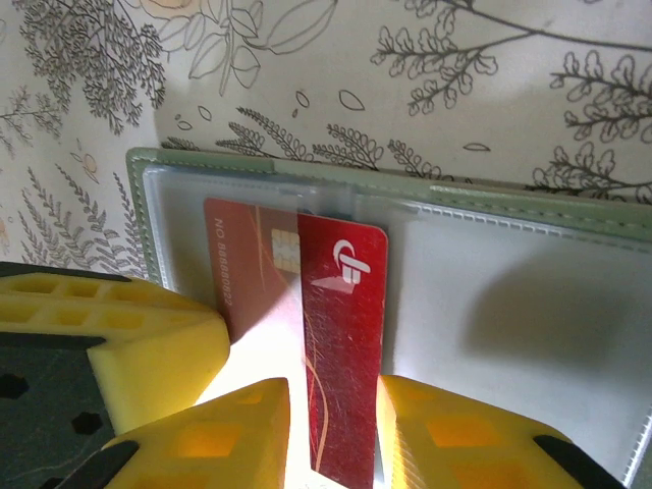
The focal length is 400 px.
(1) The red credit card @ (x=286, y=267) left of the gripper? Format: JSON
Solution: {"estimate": true}
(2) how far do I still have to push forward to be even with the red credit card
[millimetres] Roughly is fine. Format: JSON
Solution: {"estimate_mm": 23}
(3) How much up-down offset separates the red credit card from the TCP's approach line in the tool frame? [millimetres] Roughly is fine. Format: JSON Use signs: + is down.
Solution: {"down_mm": -22}
